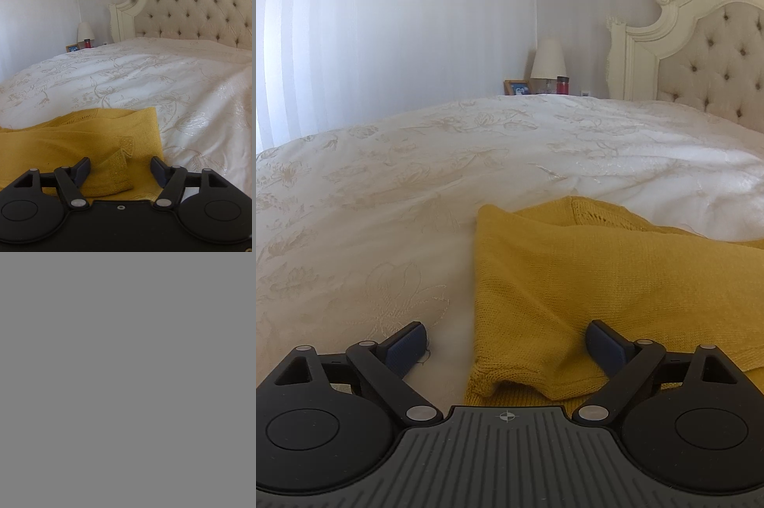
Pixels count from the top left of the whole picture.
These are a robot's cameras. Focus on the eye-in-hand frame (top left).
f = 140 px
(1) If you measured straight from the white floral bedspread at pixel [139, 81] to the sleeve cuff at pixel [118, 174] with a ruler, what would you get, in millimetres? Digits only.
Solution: 235
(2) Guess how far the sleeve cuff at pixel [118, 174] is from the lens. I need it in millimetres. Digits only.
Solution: 126
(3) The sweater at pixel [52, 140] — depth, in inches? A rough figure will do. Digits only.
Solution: 6
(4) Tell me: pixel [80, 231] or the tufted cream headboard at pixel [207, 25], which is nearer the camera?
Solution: pixel [80, 231]
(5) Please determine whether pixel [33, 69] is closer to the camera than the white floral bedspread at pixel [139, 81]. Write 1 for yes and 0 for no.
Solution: 0
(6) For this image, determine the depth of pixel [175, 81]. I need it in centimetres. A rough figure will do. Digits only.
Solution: 30
